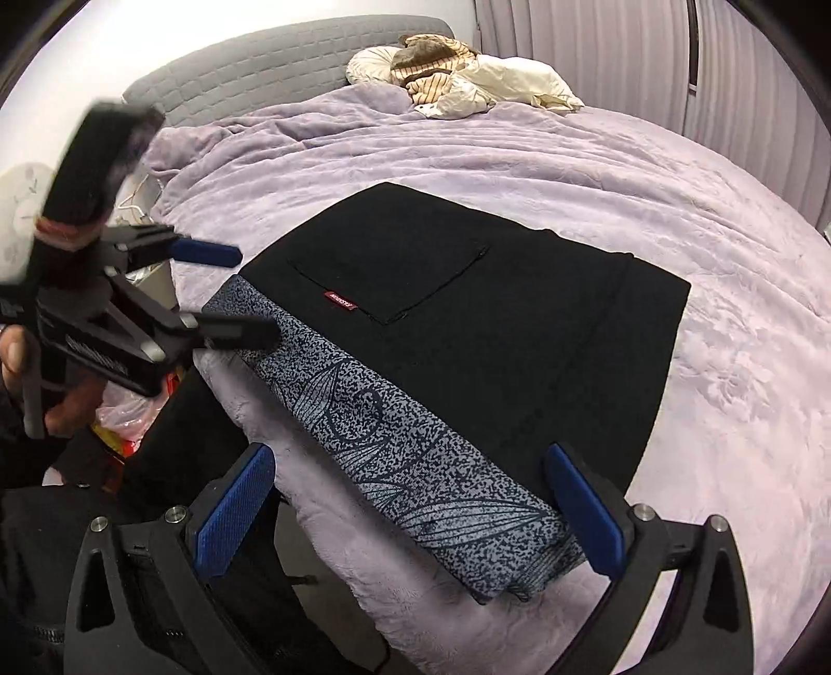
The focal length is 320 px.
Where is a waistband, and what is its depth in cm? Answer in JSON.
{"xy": [416, 452], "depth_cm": 12.3}
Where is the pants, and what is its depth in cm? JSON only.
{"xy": [520, 322], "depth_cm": 15.2}
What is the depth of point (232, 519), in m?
0.074
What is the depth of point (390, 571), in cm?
13.0
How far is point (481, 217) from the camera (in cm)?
21.6
